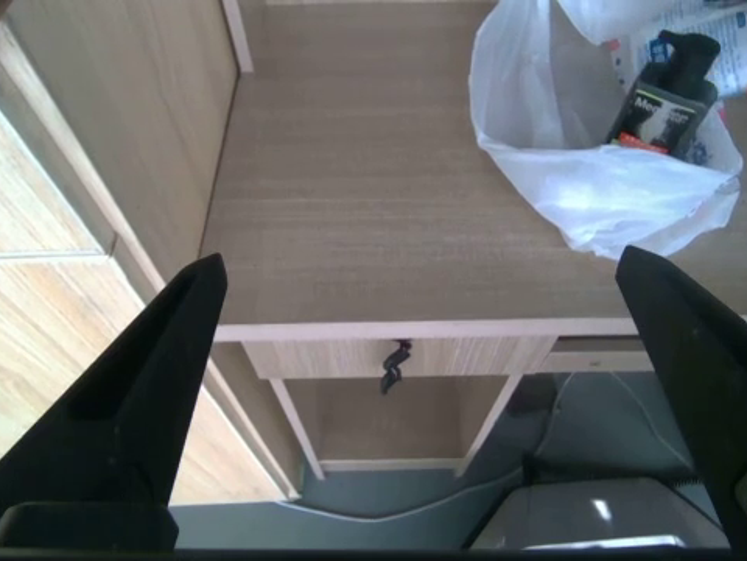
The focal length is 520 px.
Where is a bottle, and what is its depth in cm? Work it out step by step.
Pixel: (671, 98)
Opposite edges: (639, 80), (706, 113)
Size in the image = sqrt((706 - 639)^2 + (113 - 80)^2) = 75 px
Real size: about 5.8 cm
Distance = focal length * real size / size in the image = 520 * 5.8 / 75 = 40.2 cm
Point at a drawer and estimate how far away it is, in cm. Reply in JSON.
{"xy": [467, 356], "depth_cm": 49.8}
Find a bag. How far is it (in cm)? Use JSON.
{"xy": [623, 195], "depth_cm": 39.9}
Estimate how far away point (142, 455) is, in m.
0.09
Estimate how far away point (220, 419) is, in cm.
56.2
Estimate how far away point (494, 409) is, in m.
0.69
